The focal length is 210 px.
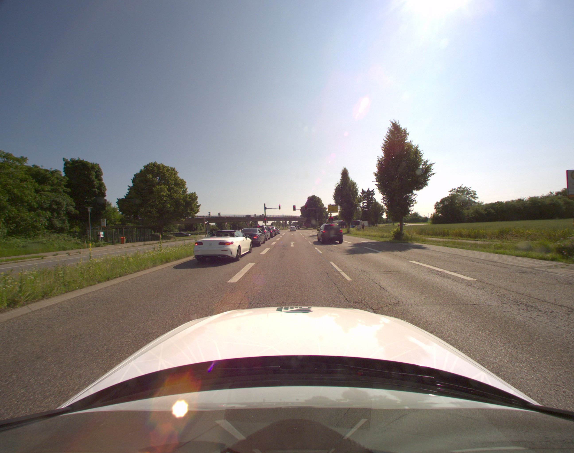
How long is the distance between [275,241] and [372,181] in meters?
11.7

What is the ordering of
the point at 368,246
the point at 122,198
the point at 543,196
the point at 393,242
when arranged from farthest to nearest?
the point at 543,196 → the point at 122,198 → the point at 393,242 → the point at 368,246

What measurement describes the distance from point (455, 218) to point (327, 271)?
69.6 meters

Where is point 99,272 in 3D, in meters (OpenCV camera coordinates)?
(-5.44, 1.33, 6.12)

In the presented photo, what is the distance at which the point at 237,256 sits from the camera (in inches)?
373

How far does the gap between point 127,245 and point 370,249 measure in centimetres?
3002

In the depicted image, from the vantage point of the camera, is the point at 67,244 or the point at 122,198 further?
the point at 122,198

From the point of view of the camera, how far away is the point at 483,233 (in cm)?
1816

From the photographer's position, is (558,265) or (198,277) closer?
(198,277)

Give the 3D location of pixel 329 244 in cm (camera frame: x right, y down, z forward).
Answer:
(300, 151, 1672)

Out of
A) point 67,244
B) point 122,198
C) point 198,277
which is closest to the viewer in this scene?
point 198,277

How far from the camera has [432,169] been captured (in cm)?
1924

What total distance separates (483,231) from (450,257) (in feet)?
40.7

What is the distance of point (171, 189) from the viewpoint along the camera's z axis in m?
40.2

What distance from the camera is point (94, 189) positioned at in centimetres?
3255

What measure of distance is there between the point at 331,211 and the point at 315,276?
47.9 metres

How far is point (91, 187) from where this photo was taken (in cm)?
3238

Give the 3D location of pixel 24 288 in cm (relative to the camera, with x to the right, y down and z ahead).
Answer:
(-538, 127, 433)

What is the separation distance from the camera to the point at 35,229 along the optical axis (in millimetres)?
22173

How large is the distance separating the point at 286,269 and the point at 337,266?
1.86m

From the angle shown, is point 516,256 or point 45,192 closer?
point 516,256

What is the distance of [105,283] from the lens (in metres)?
5.73

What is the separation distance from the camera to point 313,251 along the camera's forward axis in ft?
41.3
